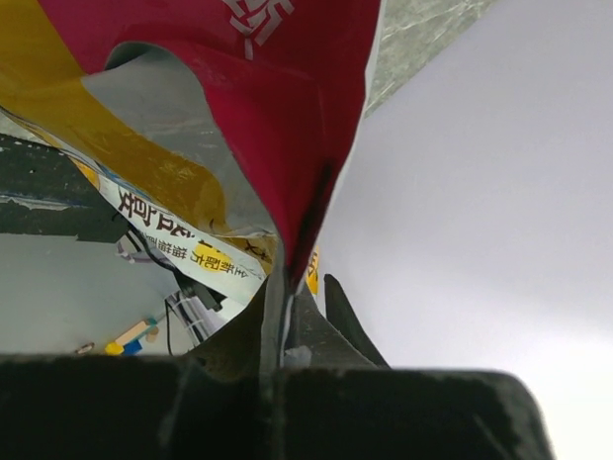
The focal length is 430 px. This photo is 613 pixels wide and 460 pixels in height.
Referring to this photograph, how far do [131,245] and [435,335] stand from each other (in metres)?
0.53

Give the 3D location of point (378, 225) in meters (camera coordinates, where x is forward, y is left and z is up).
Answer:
(0.800, -0.134, 0.009)

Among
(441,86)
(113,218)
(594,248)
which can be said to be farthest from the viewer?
(441,86)

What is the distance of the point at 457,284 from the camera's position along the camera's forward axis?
748mm

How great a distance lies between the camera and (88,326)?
767 millimetres

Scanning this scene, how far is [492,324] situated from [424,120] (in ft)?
1.25

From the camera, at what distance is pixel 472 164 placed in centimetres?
74.7

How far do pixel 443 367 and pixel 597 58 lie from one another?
22.59 inches

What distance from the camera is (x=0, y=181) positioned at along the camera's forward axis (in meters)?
0.38

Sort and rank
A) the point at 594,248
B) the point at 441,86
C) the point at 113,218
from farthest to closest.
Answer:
the point at 441,86
the point at 594,248
the point at 113,218

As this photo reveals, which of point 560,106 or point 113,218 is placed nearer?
point 113,218

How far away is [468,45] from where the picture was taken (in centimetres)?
75.0

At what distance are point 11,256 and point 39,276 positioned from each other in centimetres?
7.3

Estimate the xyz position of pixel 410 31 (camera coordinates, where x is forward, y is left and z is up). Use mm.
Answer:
(612, -150, 286)

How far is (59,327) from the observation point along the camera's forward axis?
27.54 inches

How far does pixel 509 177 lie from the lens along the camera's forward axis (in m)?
0.72

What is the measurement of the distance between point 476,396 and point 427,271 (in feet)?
2.51

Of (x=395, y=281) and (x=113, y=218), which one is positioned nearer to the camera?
(x=113, y=218)

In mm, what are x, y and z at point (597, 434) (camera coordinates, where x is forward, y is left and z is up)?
(671, -466, -327)

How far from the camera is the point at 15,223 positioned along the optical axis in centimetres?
43.1

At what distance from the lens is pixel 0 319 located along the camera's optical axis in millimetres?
565

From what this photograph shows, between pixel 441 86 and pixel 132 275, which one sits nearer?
pixel 132 275

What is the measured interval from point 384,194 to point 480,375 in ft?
2.56
